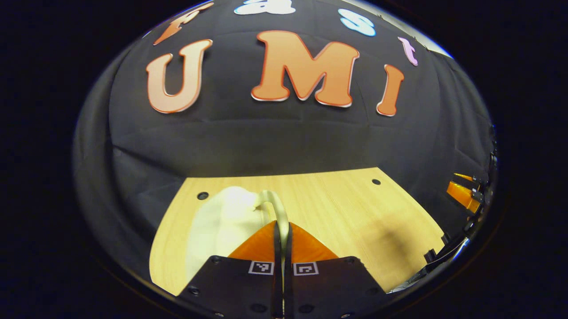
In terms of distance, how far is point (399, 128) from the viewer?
1.939 feet

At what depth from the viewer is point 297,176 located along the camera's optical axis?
703 millimetres

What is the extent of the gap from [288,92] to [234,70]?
216 millimetres

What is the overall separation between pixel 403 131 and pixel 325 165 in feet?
1.852

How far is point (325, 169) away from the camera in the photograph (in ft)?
2.336

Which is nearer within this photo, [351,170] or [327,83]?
[327,83]

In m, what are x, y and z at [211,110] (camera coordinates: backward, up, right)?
(-0.441, 0.214, -0.264)

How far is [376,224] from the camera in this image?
15.75 inches

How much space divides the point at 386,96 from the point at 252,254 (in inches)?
30.76

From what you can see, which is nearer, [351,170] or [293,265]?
[293,265]

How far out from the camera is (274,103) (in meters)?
0.468

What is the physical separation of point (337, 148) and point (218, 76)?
0.609m

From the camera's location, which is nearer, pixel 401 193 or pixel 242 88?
pixel 242 88

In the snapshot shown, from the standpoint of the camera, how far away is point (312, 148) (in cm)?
61.7

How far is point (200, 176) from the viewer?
2.086ft

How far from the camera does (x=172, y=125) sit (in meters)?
0.438

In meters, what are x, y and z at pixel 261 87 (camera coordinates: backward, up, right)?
(-0.422, 0.288, -0.075)

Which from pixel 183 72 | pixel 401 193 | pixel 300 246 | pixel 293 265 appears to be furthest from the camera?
pixel 401 193

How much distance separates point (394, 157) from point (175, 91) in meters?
1.224

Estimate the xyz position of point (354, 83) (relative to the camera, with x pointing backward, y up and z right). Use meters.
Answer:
(-0.443, 0.364, 0.291)

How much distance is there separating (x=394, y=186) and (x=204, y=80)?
1045mm

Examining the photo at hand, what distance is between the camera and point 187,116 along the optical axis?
1.418ft

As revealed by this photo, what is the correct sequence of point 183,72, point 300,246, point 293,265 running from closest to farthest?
1. point 293,265
2. point 300,246
3. point 183,72
